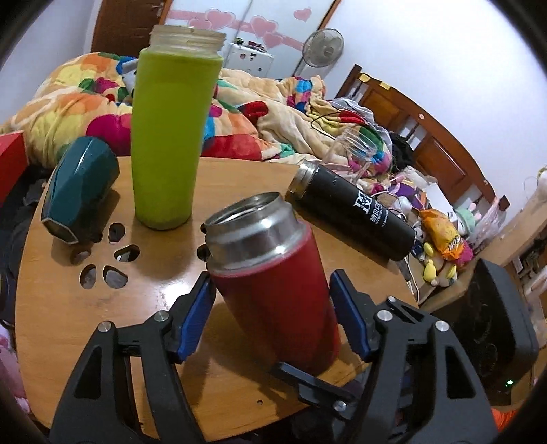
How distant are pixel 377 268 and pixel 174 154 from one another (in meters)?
0.298

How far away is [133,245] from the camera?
168mm

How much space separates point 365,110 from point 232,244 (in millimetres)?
959

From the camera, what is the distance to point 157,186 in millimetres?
152

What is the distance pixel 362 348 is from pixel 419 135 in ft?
4.676

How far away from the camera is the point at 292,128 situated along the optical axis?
60.5 centimetres

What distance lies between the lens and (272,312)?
0.094 metres

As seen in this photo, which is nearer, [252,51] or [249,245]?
[249,245]

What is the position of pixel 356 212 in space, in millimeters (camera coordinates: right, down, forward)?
(110, -11, 266)

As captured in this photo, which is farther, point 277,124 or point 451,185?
point 451,185

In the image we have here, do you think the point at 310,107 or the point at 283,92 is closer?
the point at 310,107

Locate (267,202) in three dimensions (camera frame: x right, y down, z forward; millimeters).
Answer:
(-3, -9, 94)

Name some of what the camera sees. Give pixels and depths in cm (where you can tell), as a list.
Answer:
- tall green bottle (170, 136): 12.4 cm
- round wooden table (69, 307)
- teal faceted cup (79, 191)
- black flask (356, 211): 26.5 cm

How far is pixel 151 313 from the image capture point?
0.138 meters

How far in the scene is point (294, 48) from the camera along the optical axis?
5.342 ft

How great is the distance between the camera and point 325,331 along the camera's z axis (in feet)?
0.367

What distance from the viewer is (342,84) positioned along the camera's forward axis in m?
1.470

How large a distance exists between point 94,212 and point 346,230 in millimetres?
314
